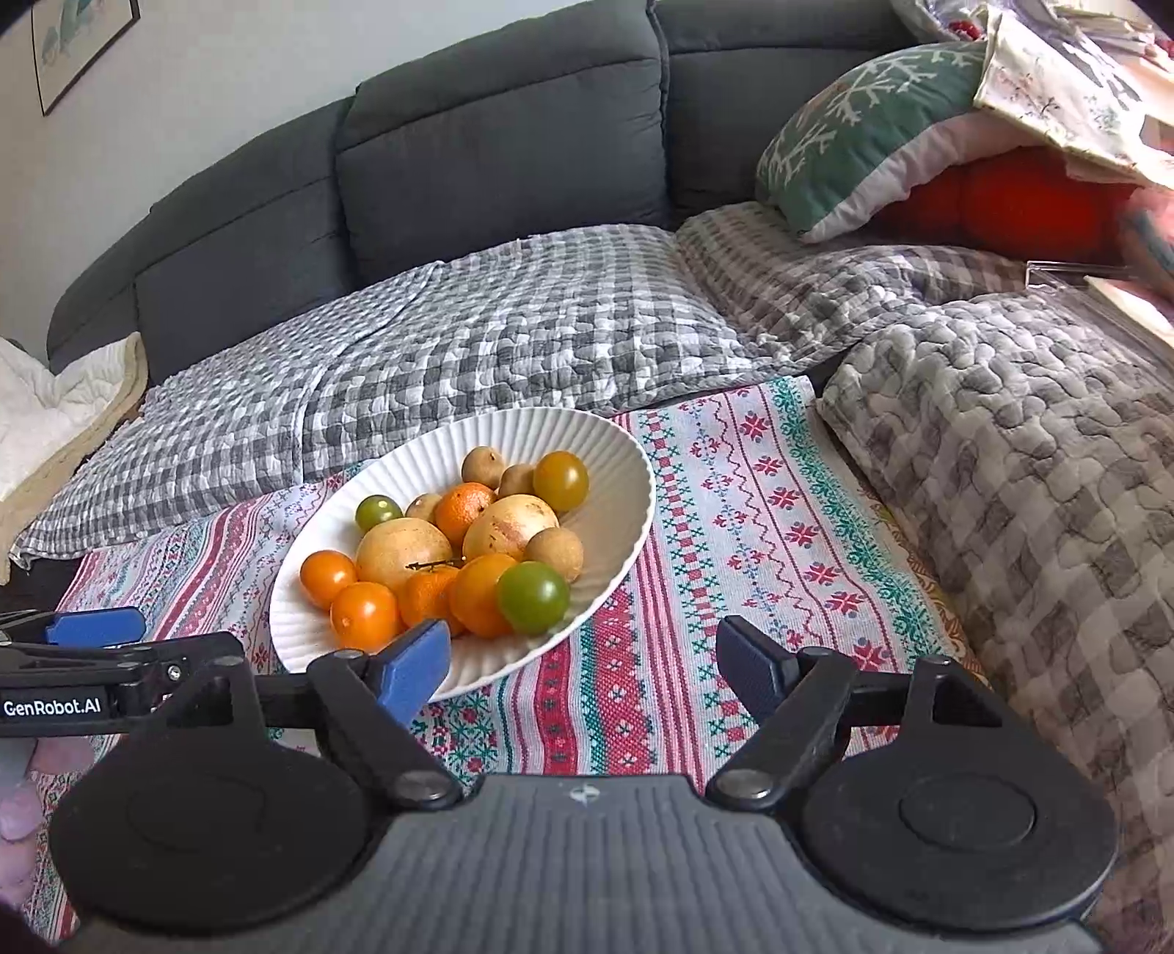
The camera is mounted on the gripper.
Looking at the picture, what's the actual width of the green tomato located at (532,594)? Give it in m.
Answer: 0.026 m
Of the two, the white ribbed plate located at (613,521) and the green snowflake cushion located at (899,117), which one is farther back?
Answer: the green snowflake cushion
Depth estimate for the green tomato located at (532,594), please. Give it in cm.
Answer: 19.5 cm
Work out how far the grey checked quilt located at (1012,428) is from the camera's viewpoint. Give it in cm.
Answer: 18.7 cm
